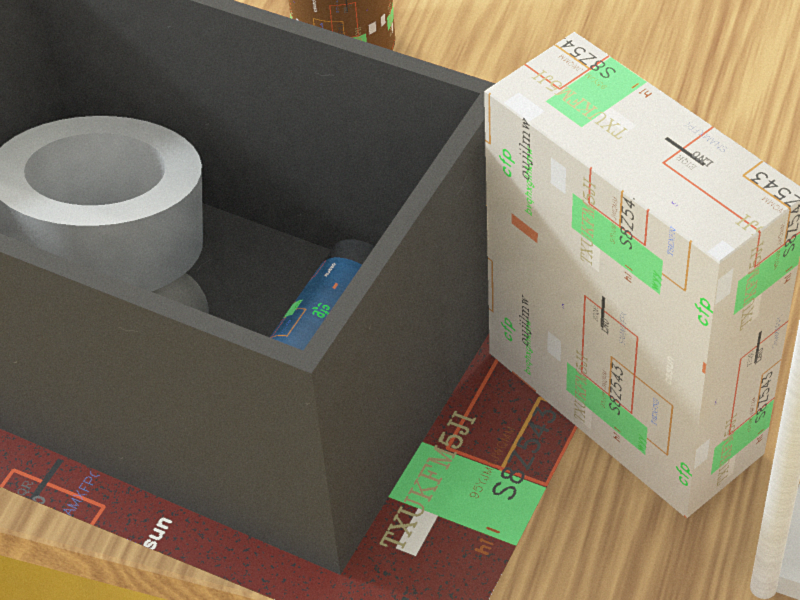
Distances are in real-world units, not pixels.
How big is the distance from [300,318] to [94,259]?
0.373 ft

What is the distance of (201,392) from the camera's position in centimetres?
86.5

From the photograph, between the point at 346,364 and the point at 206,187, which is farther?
the point at 206,187

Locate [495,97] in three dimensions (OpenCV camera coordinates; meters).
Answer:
(0.045, -0.096, 0.862)

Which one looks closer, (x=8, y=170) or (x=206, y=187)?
(x=8, y=170)

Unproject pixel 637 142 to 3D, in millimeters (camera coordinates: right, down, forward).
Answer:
(109, -72, 838)

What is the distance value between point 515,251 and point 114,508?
0.830 ft

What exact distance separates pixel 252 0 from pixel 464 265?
35.6cm

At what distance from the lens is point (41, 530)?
3.156 feet

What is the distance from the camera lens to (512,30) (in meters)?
1.193

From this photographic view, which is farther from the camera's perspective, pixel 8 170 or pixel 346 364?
pixel 8 170

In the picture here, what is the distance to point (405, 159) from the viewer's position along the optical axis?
0.979 meters

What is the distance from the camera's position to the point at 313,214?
3.466 feet

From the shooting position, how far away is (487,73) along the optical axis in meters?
1.168

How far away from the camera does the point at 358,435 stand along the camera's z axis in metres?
0.888

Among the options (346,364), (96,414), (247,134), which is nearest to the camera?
(346,364)

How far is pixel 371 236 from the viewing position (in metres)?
1.045

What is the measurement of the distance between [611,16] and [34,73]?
38.1 cm

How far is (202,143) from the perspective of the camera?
1.058 m

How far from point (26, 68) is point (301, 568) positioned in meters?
0.336

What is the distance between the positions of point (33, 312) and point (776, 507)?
0.368 meters

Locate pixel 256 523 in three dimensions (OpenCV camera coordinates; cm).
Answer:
(-7.4, 11.5, 93.8)

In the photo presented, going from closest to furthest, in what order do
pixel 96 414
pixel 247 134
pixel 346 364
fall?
pixel 346 364 < pixel 96 414 < pixel 247 134
